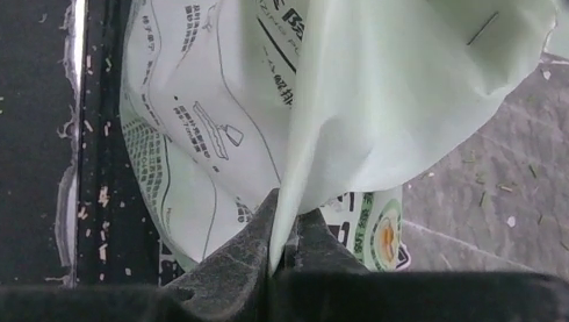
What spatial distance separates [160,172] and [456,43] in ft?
0.512

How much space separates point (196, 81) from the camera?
18.3 centimetres

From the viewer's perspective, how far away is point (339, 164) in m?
0.113

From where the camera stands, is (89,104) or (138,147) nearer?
(138,147)

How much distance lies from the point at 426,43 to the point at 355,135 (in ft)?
0.086

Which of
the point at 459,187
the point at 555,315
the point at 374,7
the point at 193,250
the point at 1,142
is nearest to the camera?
the point at 555,315

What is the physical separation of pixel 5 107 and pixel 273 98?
223 mm

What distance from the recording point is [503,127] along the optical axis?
352 mm

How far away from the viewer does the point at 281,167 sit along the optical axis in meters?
0.176

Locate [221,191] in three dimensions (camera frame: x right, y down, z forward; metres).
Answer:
(-0.026, 0.012, 0.214)

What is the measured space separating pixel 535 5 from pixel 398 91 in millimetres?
38

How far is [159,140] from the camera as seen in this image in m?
0.233

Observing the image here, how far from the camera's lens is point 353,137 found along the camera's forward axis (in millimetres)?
111

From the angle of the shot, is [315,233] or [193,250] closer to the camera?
[315,233]

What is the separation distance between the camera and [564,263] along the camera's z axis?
1.158 ft

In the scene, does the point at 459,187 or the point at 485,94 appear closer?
the point at 485,94

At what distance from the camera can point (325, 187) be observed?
0.380 feet

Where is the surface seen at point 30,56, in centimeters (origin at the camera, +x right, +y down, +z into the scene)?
(-15.5, -6.4, 31.3)

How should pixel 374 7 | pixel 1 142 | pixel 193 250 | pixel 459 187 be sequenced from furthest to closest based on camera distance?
1. pixel 459 187
2. pixel 1 142
3. pixel 193 250
4. pixel 374 7

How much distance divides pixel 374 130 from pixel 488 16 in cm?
4.0

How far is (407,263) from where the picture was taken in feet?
1.099

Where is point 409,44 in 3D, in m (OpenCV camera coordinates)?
(0.028, -0.026, 0.110)

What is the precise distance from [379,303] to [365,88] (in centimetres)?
8.1
